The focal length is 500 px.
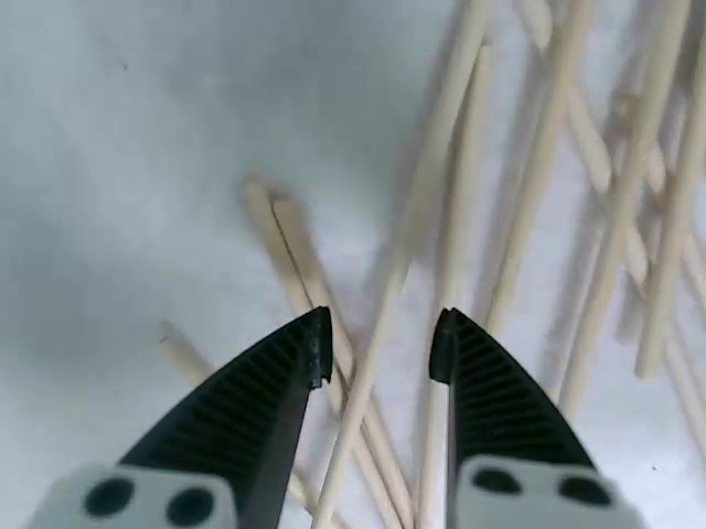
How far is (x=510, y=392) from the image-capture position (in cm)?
9.7

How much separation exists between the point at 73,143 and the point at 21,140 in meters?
0.013

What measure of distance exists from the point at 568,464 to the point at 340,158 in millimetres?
85

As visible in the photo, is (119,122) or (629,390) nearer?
(119,122)

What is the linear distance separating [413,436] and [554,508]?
3.72 inches

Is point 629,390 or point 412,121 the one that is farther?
point 629,390

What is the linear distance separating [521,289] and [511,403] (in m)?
0.053

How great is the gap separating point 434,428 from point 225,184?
99 millimetres

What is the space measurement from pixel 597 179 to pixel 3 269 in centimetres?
16.3

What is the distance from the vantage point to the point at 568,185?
130 millimetres

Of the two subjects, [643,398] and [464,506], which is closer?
[464,506]

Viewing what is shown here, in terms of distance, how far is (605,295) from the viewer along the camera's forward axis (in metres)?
0.141

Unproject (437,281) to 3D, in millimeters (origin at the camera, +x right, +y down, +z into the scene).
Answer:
(20, 5, 140)

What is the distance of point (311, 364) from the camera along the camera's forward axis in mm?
120

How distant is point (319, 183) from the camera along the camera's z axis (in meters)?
0.130

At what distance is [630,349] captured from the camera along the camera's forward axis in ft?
0.485

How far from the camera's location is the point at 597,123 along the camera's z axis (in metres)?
0.124

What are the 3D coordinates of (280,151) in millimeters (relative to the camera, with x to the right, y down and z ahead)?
(-22, -29, 127)

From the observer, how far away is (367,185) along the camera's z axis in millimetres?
130

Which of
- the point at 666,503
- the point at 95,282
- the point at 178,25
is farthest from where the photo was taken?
the point at 666,503

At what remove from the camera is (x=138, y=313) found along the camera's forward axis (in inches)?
5.69

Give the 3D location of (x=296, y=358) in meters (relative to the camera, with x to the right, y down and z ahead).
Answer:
(-0.015, 0.021, 0.111)

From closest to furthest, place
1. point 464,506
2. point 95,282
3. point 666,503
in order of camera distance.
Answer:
point 464,506 → point 95,282 → point 666,503
